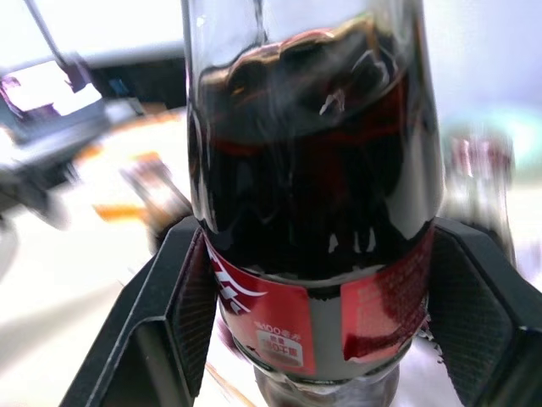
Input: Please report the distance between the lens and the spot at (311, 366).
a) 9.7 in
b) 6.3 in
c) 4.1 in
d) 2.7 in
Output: d
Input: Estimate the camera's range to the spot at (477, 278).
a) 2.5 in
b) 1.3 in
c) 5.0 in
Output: a
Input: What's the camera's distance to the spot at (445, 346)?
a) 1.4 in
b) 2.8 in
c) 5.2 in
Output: b
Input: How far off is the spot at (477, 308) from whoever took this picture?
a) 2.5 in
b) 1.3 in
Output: a
